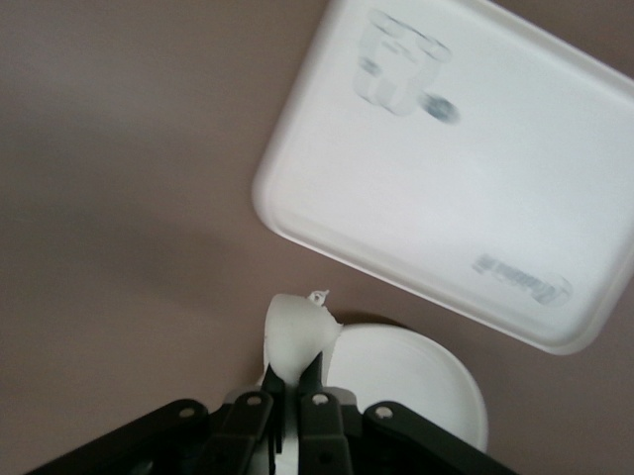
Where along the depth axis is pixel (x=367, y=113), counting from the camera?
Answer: 29.1 centimeters.
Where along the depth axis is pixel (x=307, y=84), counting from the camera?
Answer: 28.5 centimeters.
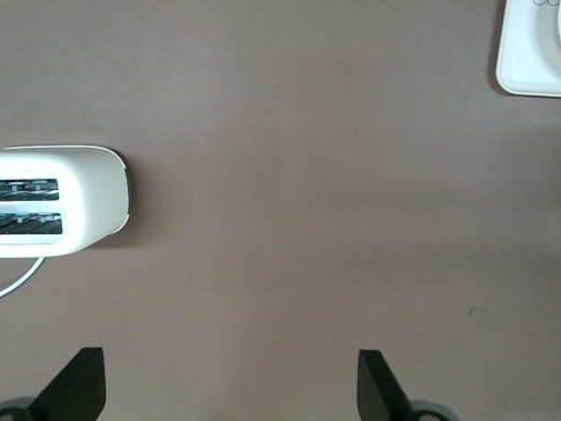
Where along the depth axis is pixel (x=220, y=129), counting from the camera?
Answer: 64.0 centimeters.
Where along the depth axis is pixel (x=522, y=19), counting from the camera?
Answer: 61.5 centimeters.
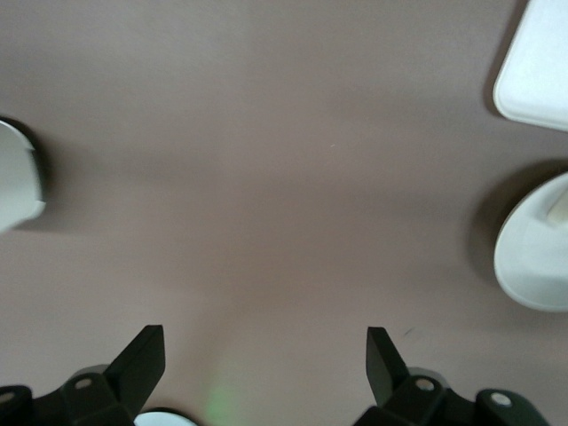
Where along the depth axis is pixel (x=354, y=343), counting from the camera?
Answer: 54.8 centimeters.
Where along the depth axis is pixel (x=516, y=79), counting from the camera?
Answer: 37.8 centimeters.
